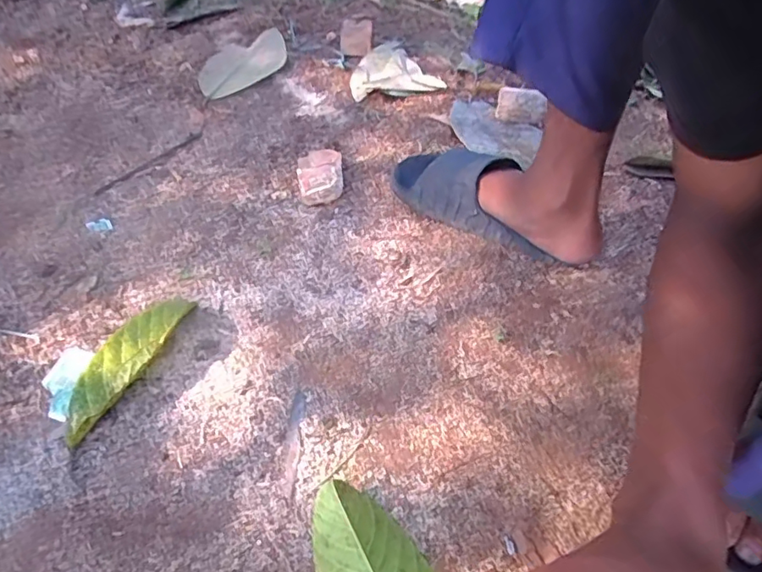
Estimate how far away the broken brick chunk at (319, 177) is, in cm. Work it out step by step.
Endpoints: (320, 149), (320, 204)
Real size ≈ 7.8 cm
Size in pixels = 204 - 149 = 55 px
Focal length ≈ 550 px
Depth = focal length × real size / size in pixels = 550 × 7.8 / 55 = 78.0 cm
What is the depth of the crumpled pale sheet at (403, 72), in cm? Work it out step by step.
Endpoints: (352, 98), (443, 81)
Real size ≈ 17.1 cm
Size in pixels = √((443 - 352)² + (98 - 81)²) = 93 px
Depth = focal length × real size / size in pixels = 550 × 17.1 / 93 = 101.1 cm
